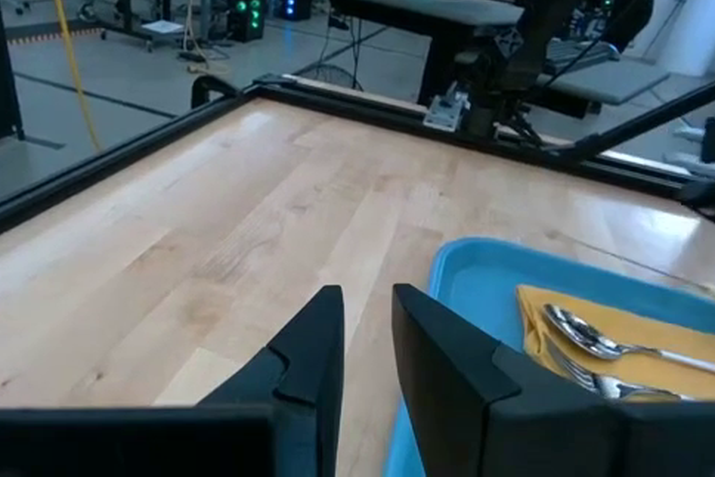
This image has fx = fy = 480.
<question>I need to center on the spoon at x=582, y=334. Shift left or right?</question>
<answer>For the spoon at x=582, y=334, it's right.</answer>
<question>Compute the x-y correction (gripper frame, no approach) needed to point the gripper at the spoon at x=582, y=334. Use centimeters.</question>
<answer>Go 19.5 cm right and 15.8 cm down.</answer>
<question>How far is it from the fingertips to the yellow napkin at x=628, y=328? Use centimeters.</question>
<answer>Roughly 38.7 cm.</answer>
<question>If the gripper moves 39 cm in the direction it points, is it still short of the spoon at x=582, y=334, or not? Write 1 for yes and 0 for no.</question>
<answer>0</answer>
